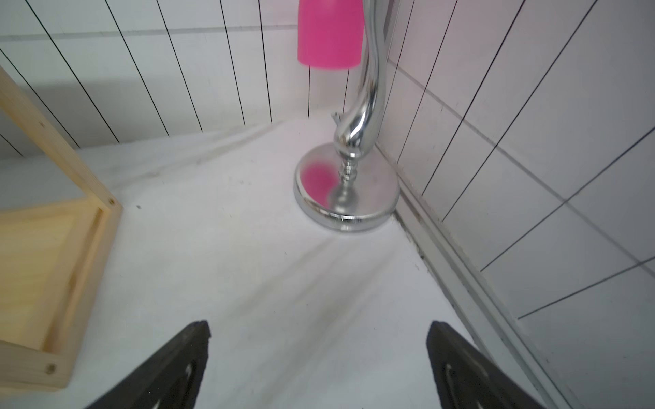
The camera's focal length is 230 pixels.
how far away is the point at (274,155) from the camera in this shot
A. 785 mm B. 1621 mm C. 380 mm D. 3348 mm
C. 380 mm
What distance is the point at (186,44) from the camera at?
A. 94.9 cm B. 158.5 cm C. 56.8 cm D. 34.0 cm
D. 34.0 cm
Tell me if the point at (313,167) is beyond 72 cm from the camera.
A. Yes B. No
B. No
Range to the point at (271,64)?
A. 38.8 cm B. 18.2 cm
A. 38.8 cm
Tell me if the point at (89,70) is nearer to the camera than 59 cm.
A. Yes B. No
A. Yes
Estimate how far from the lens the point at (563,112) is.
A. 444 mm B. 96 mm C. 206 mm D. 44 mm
C. 206 mm
